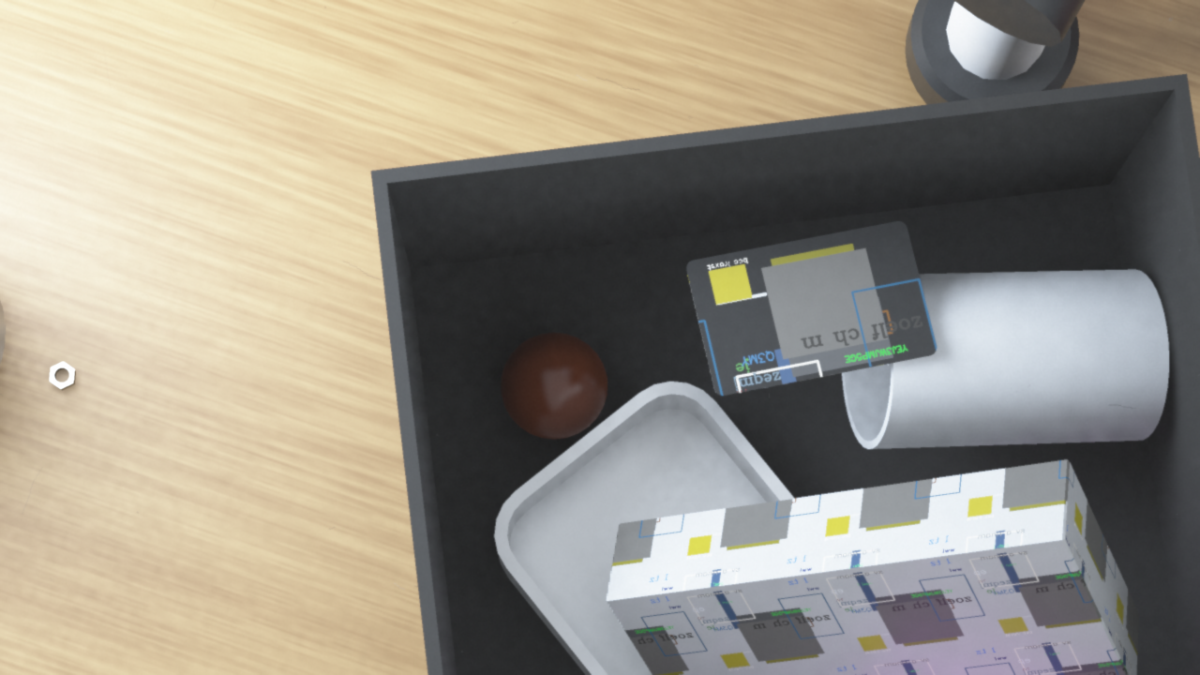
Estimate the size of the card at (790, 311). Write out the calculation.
Actual size ≈ 8.5 cm
Edges: (700, 329), (920, 286)
Size in pixels = √((920 - 700)² + (329 - 286)²) = 224 px
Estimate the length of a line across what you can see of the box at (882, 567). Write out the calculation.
Actual size ≈ 18.6 cm
Edges: (612, 567), (1117, 567)
Size in pixels = 1117 - 612 = 505 px
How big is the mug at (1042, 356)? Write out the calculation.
Actual size ≈ 10.7 cm
Edges: (901, 361), (1168, 352)
Size in pixels = √((1168 - 901)² + (361 - 352)²) = 267 px
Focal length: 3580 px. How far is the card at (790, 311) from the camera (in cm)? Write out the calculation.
Distance = focal length · actual size / size in pixels = 3580 · 8.5 / 224 = 135.8 cm
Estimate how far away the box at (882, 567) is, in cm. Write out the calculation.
Distance = focal length · actual size / size in pixels = 3580 · 18.6 / 505 = 131.9 cm
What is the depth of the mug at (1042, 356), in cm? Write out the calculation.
Distance = focal length · actual size / size in pixels = 3580 · 10.7 / 267 = 143.5 cm
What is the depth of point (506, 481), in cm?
145.1
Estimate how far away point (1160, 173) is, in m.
1.36
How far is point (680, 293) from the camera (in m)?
1.46
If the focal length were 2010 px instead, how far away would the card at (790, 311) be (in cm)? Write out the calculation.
Distance = focal length · actual size / size in pixels = 2010 · 8.5 / 224 = 76.3 cm
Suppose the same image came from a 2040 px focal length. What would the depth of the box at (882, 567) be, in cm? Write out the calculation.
Distance = focal length · actual size / size in pixels = 2040 · 18.6 / 505 = 75.1 cm
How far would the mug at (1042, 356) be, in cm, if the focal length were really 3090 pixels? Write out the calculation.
Distance = focal length · actual size / size in pixels = 3090 · 10.7 / 267 = 123.8 cm
